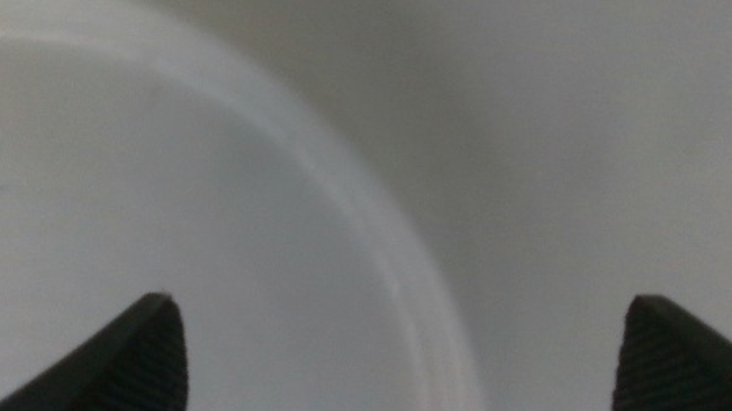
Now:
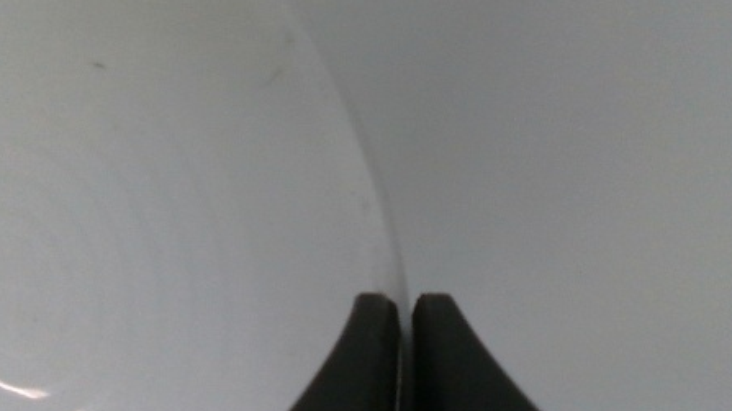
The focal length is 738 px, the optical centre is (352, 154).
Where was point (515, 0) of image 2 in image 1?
out of view
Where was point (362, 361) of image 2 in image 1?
on the gripper
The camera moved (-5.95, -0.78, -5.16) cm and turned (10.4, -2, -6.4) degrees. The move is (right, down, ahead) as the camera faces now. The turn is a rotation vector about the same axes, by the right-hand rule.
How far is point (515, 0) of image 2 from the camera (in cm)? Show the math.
Match in image 1: out of view, so can't triangulate
Depth by eye ≈ 20.2 cm
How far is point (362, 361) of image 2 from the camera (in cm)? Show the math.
Match in image 1: it moves with the camera, so can't triangulate
Depth by eye ≈ 9.2 cm
